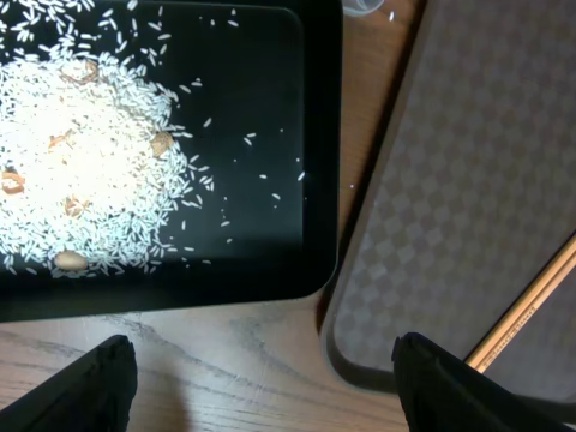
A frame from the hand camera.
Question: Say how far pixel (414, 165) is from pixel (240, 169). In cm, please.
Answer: approx. 12.3 cm

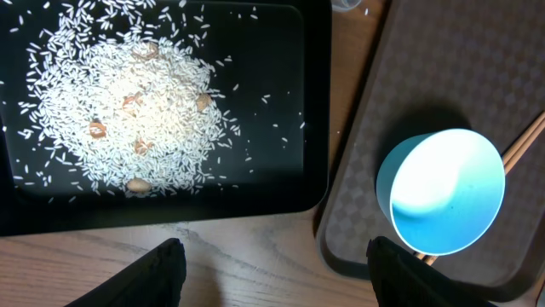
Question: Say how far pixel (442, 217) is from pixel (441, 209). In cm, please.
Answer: approx. 0.8 cm

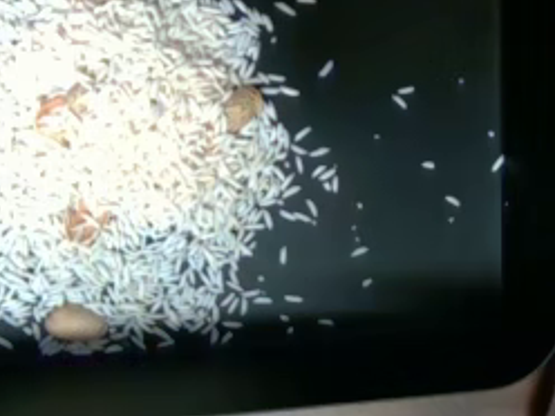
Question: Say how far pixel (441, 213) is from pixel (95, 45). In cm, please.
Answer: approx. 13.0 cm

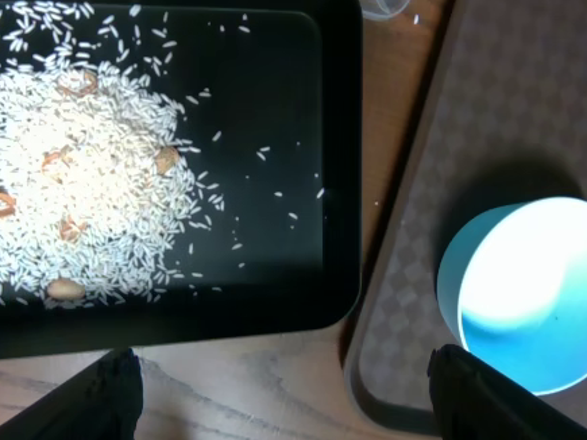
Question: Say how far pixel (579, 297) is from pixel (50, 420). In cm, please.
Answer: approx. 32.2 cm

